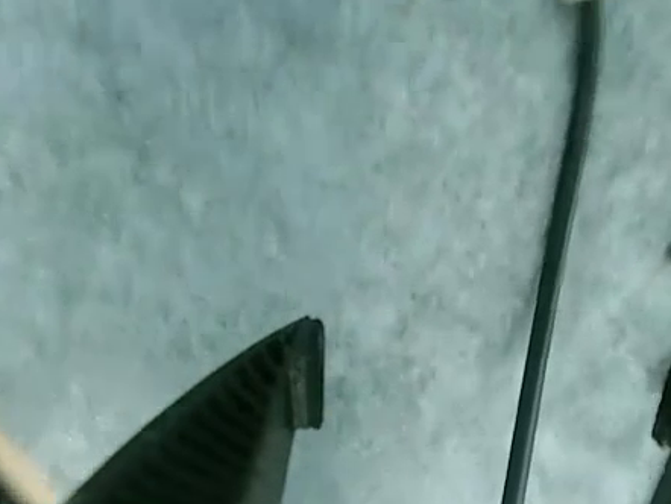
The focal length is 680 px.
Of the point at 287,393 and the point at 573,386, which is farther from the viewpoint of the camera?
the point at 573,386

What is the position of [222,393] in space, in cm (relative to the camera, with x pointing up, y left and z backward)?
(-2.2, 1.7, -10.7)

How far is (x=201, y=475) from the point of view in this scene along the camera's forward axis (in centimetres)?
9.2

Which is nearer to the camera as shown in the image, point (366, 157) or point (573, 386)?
point (366, 157)

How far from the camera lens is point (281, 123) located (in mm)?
164

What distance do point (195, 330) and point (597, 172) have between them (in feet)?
0.362

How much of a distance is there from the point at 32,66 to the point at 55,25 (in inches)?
0.44

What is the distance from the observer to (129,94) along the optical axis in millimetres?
161

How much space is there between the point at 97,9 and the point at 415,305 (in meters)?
0.104

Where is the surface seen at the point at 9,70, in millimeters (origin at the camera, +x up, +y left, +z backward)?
(41, 74, -159)

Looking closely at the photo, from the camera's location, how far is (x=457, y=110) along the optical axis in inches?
6.33

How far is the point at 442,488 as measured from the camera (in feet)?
0.654

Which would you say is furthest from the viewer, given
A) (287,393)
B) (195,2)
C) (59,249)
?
(59,249)

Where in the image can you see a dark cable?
[550, 258]

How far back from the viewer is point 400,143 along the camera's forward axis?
0.164m

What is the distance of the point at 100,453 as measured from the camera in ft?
0.649

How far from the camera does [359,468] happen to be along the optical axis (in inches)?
7.78
